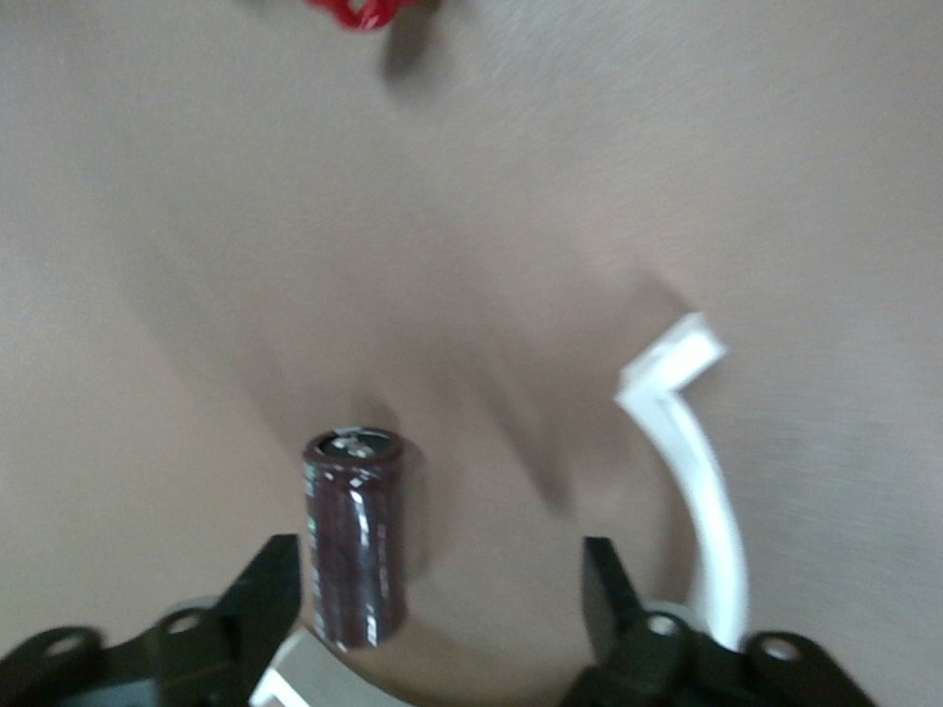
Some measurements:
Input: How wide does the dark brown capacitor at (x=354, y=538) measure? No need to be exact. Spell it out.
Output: Twenty-eight millimetres.
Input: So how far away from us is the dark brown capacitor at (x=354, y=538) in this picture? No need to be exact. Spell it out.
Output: One hundred sixty-six millimetres.
